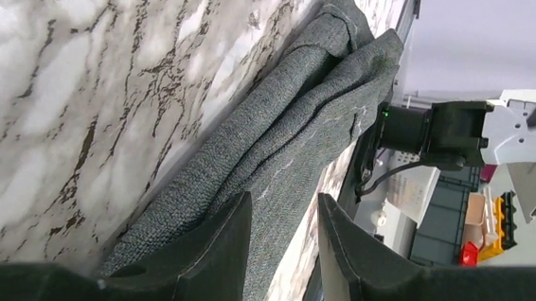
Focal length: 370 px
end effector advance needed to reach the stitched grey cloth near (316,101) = 0.053m
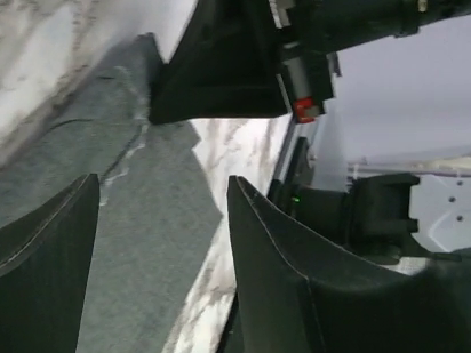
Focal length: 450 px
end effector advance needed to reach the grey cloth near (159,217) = 0.054m
